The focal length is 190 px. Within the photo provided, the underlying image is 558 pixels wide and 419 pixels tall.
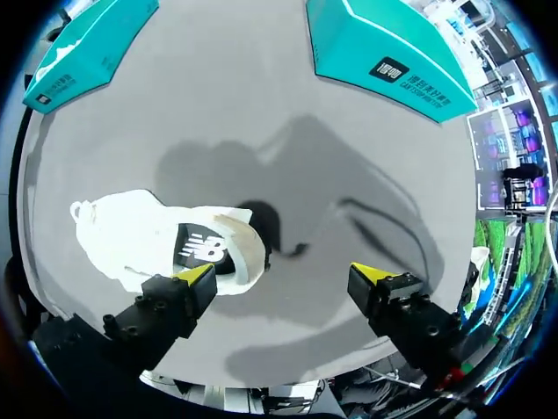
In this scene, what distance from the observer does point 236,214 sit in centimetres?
23.4

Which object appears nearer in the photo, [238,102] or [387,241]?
[238,102]

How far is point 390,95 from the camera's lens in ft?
0.870

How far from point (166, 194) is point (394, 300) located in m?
0.268

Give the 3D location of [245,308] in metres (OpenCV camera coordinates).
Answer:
(-0.050, 0.148, 0.247)

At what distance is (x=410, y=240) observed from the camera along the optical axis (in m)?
0.293

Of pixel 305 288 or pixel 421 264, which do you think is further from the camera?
pixel 421 264

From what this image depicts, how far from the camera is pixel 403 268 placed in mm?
293

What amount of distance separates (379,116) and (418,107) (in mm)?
133

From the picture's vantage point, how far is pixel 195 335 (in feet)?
0.769

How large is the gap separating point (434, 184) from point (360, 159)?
0.715 feet

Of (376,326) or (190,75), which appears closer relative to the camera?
(376,326)

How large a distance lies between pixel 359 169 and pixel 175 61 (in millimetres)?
370

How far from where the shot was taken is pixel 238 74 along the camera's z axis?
0.758 ft

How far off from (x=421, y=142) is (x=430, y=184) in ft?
0.298

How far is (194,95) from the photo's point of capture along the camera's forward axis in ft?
0.729

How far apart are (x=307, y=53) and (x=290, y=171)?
234 millimetres

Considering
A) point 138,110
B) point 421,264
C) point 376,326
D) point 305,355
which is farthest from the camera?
point 421,264

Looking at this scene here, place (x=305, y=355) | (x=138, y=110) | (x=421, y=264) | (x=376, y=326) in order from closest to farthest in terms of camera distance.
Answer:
(x=376, y=326) → (x=138, y=110) → (x=305, y=355) → (x=421, y=264)

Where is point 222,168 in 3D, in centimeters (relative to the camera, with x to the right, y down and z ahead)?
(-7.5, -5.4, 23.6)

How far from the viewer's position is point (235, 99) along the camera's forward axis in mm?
233

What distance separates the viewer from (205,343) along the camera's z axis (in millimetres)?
237

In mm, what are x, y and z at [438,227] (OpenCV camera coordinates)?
(365, 46, 309)
